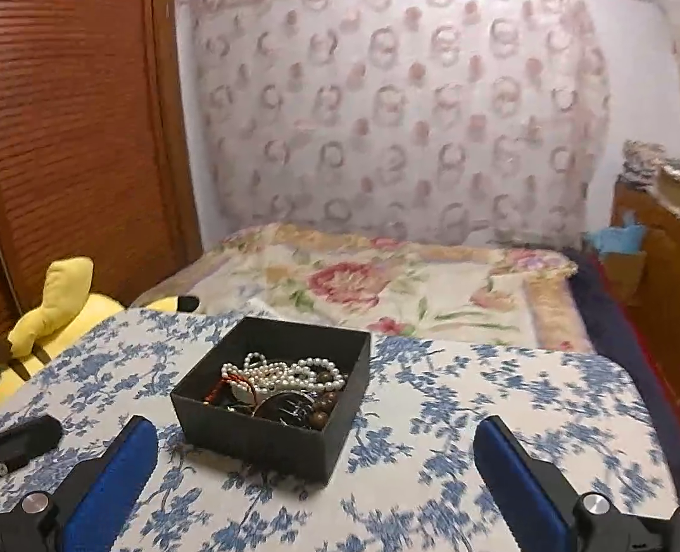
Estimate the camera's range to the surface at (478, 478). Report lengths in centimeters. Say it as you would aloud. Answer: Twenty-five centimetres
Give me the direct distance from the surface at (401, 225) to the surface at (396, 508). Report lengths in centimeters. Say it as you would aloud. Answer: Two hundred two centimetres
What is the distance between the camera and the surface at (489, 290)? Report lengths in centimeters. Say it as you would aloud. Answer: One hundred thirteen centimetres
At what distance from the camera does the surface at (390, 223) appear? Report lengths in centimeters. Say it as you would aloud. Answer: Two hundred nineteen centimetres
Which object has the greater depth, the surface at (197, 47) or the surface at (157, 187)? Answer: The surface at (197, 47)
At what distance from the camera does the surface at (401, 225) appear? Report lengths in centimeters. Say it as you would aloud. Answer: Two hundred eighteen centimetres
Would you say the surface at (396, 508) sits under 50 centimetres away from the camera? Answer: Yep
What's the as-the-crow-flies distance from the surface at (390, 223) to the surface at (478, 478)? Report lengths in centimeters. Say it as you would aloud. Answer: Two hundred centimetres
